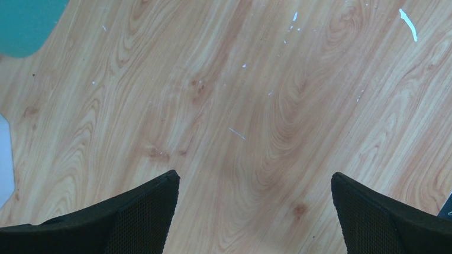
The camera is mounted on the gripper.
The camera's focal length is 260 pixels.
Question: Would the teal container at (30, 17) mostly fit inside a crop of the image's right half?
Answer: No

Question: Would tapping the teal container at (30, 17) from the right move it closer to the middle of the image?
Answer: No

